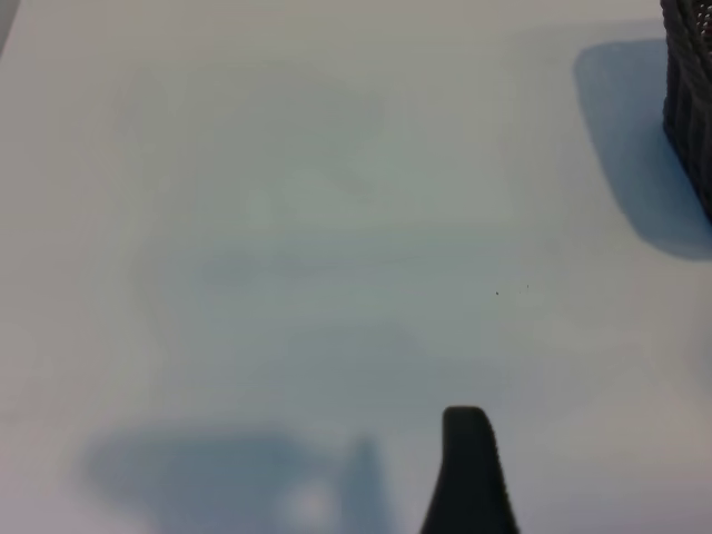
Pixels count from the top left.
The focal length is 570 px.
> Checking: how far is the bare table at 278,221 from point 72,508?
about 0.193 meters
> Which lies at the greater depth: point 128,488 or the bare table at 278,221?
the bare table at 278,221
> Could you estimate how far point 256,333 is from the camera?
about 0.333 meters
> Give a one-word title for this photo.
Tabletop
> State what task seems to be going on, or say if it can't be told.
Unclear; gripper over a mostly empty surface
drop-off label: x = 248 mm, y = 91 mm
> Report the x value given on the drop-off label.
248 mm
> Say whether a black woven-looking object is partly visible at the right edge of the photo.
Yes, it is
